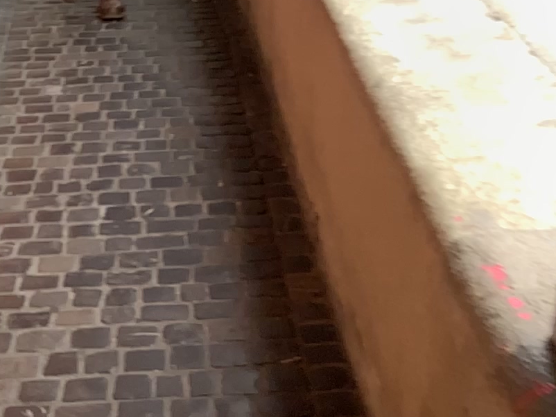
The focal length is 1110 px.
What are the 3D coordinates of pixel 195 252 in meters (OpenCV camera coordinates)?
(-0.22, 0.12, 2.95)

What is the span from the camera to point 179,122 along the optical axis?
379 centimetres

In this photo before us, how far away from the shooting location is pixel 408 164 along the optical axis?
1.85m

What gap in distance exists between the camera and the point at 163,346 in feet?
8.31

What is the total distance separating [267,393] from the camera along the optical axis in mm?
2363

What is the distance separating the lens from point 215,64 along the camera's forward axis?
14.1 feet

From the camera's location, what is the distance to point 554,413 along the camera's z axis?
4.02ft

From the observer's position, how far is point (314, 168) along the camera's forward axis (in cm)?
280

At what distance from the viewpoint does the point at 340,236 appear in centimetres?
239

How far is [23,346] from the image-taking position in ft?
8.33

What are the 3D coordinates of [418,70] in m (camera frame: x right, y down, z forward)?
(0.27, -0.27, 2.22)

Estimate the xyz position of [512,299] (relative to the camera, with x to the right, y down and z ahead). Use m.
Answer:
(0.30, 0.12, 1.44)
